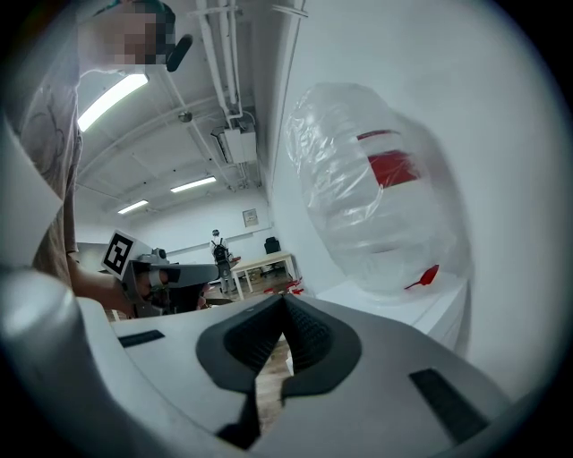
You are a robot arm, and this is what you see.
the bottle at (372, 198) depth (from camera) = 0.6ft.
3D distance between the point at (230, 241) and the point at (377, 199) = 15.2ft.
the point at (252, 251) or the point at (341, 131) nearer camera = The point at (341, 131).
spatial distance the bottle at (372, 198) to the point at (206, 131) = 10.1ft.
